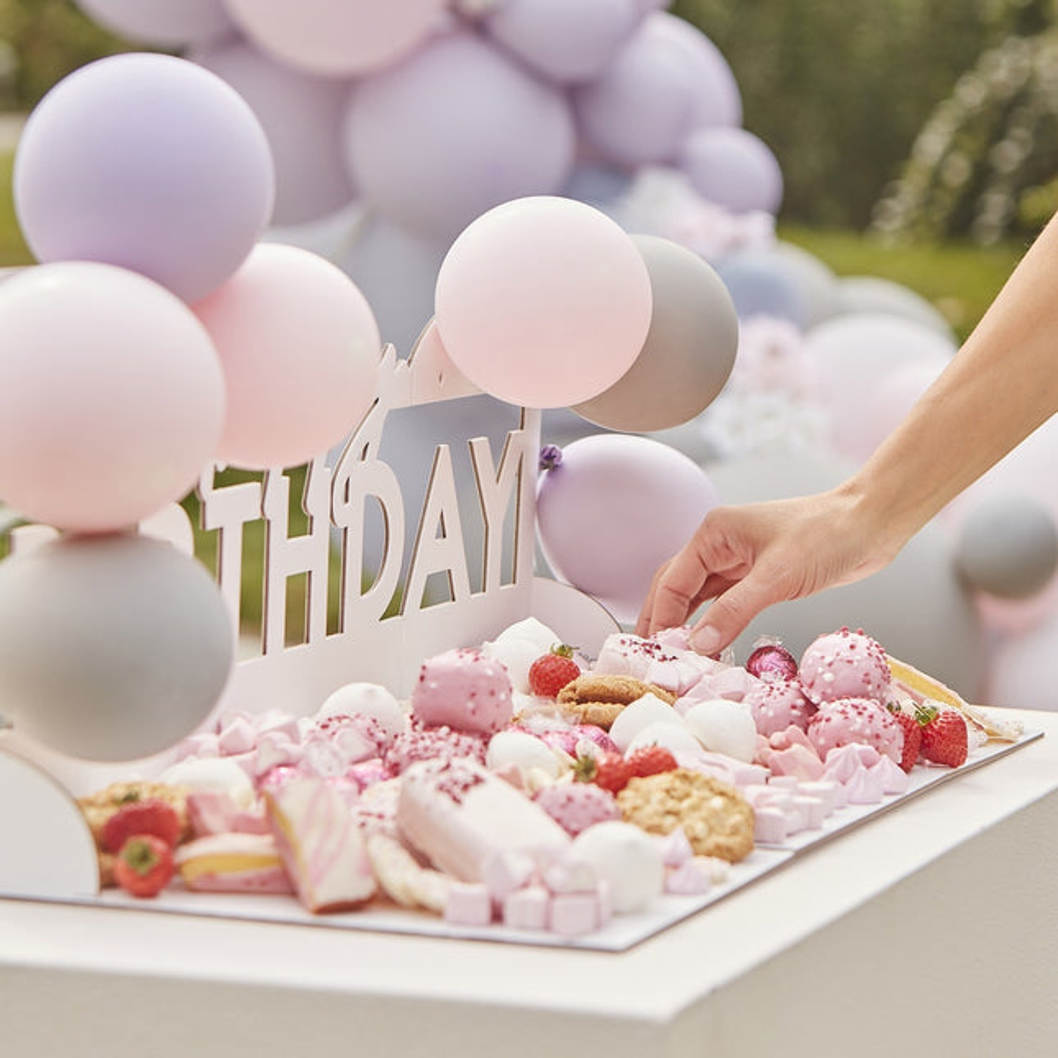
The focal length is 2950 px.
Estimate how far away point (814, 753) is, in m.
1.56
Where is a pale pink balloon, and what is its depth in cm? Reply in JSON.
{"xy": [291, 356], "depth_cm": 143.2}
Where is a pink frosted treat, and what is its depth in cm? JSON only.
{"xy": [471, 819], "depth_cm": 134.5}
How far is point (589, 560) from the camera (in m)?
1.90
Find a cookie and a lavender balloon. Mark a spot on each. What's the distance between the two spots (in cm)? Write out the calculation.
Cookie: at (691, 811), depth ≈ 141.3 cm
Lavender balloon: at (146, 173), depth ≈ 134.0 cm
Gap across the image ≈ 38.9 cm
Depth gap = 141.3 − 134.0 = 7.3 cm
Distance = √(gap across the image² + depth gap²) = √(38.9² + 7.3²) = 39.6 cm
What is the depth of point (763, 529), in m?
1.78
